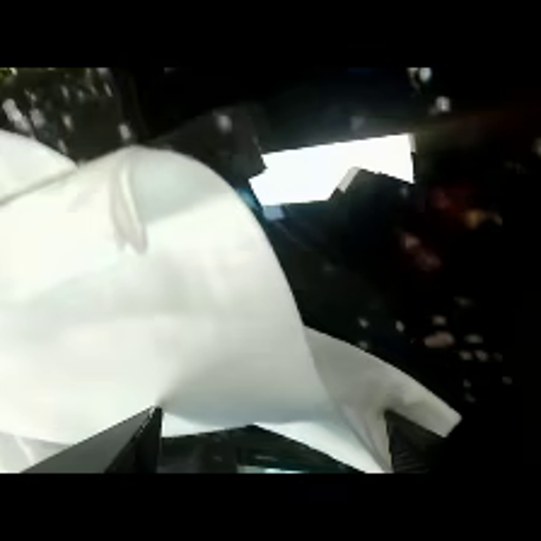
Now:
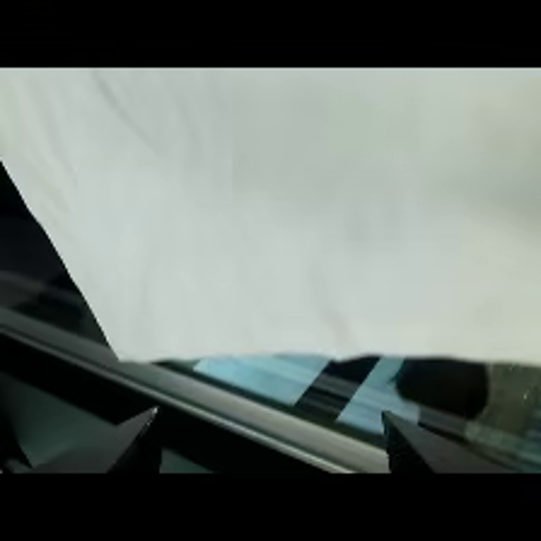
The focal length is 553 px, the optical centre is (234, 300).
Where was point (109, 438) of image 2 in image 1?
on the gripper
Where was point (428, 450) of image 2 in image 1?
on the gripper
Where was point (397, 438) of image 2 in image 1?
on the gripper
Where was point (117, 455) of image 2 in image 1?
on the gripper
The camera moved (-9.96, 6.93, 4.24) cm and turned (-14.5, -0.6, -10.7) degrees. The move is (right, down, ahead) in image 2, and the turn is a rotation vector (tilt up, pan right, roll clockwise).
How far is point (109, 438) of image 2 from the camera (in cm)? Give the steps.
In image 1: it moves with the camera, so can't triangulate
Depth by eye ≈ 16.0 cm
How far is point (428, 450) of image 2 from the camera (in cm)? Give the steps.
In image 1: it moves with the camera, so can't triangulate
Depth by eye ≈ 15.4 cm
